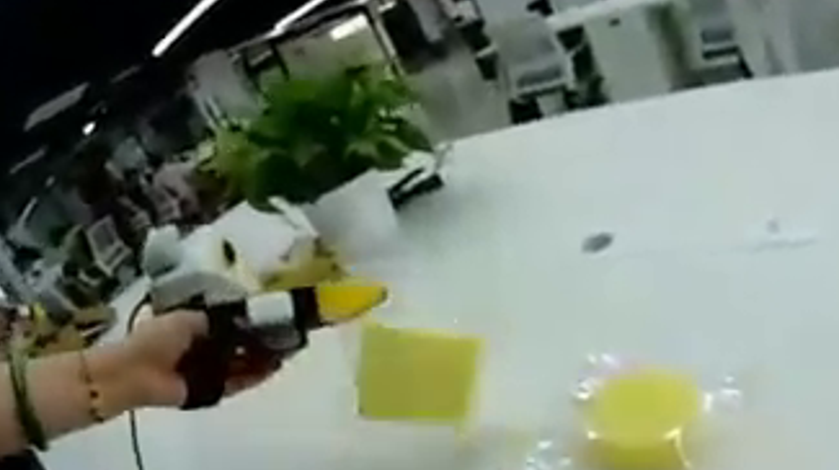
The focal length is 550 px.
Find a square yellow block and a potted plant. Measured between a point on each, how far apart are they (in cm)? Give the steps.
Square yellow block: at (416, 375), depth ~ 38.7 cm
Potted plant: at (313, 151), depth ~ 79.6 cm
Gap in the image plane ~ 30.3 cm
Depth gap = 79.6 - 38.7 = 40.9 cm
Distance = sqrt(gap in the image plane**2 + depth gap**2) = sqrt(30.3**2 + 40.9**2) = 50.9 cm
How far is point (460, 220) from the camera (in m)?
0.891
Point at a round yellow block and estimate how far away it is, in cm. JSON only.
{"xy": [638, 414], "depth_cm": 33.6}
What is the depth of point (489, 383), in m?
0.500
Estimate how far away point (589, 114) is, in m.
1.100
